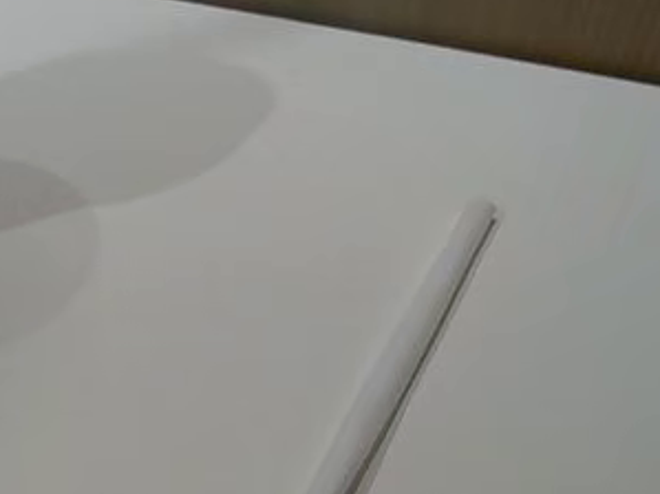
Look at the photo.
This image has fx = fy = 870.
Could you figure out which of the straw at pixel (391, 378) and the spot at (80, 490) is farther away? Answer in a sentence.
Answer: It's the straw at pixel (391, 378).
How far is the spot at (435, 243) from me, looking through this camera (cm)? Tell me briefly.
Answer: Estimated at 26.7 centimeters.
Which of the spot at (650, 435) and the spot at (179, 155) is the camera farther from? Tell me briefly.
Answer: Probably the spot at (179, 155).
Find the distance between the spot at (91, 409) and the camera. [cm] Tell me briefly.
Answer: 20.4 centimeters, roughly.
